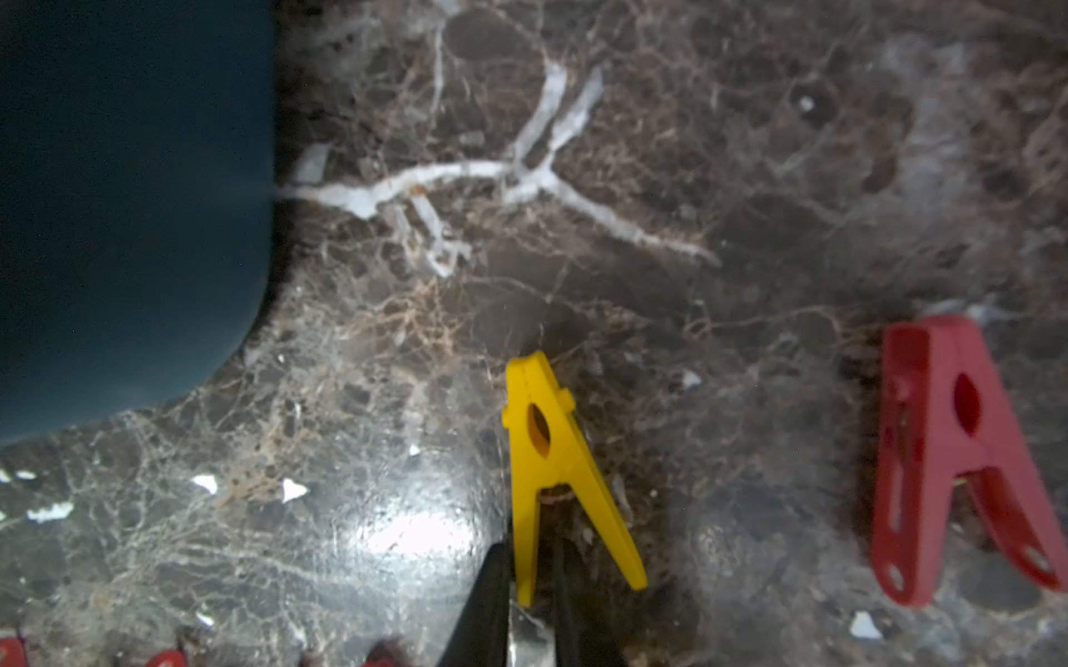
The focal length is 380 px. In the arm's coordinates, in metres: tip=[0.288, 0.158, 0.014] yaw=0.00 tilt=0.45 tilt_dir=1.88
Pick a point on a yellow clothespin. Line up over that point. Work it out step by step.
Yellow clothespin: at (550, 456)
Spot straight below the gripper: (530, 556)
Offset right in the image ~ 0.006 m
Offset up in the image ~ 0.027 m
Image right, in the arm's axes = (cos(yaw), sin(yaw)) = (cos(0.00), sin(0.00)) = (1.000, 0.000)
Image up, in the arm's axes = (-sin(yaw), cos(yaw)) = (0.000, 1.000)
Move = offset right * image right + offset up * image up = 0.006 * (1.000, 0.000) + 0.027 * (0.000, 1.000) = (0.006, 0.027) m
New position = tip + move = (0.288, 0.158) + (0.006, 0.027) = (0.294, 0.185) m
Length of the move = sqrt(0.006**2 + 0.027**2) = 0.028 m
Lined up before moving (within 0.02 m)? 0.028 >= 0.02, so no
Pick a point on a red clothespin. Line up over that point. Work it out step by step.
Red clothespin: at (947, 451)
Spot straight below the gripper: (530, 556)
Offset right in the image ~ 0.085 m
Offset up in the image ~ 0.032 m
Image right, in the arm's axes = (cos(yaw), sin(yaw)) = (cos(0.00), sin(0.00)) = (1.000, 0.000)
Image up, in the arm's axes = (-sin(yaw), cos(yaw)) = (0.000, 1.000)
Move = offset right * image right + offset up * image up = 0.085 * (1.000, 0.000) + 0.032 * (0.000, 1.000) = (0.085, 0.032) m
New position = tip + move = (0.288, 0.158) + (0.085, 0.032) = (0.373, 0.190) m
Length of the move = sqrt(0.085**2 + 0.032**2) = 0.091 m
Lined up before moving (within 0.02 m)? 0.091 >= 0.02, so no
